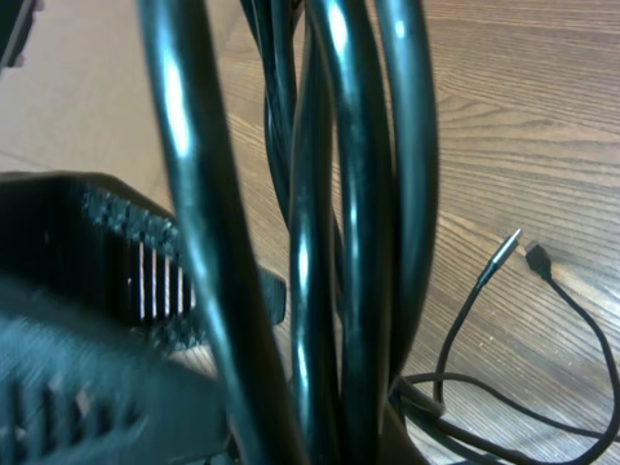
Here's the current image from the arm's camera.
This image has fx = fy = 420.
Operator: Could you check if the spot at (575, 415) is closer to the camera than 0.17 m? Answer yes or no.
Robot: No.
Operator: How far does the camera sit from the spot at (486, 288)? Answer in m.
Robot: Approximately 0.374 m.
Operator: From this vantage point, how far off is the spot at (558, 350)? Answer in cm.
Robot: Approximately 32.2 cm.
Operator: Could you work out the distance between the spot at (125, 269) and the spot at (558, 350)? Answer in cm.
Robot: Approximately 32.9 cm.
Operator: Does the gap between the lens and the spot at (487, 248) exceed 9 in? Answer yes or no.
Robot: Yes.
